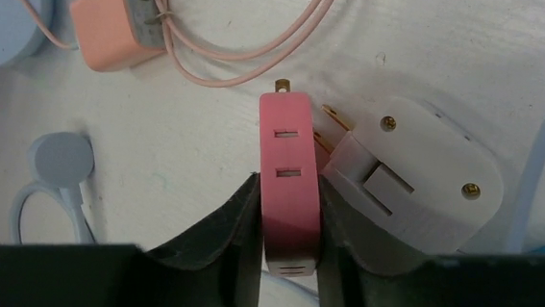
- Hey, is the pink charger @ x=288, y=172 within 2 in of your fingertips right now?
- Yes
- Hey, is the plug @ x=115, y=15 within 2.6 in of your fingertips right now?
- No
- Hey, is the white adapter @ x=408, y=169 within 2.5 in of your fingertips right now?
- Yes
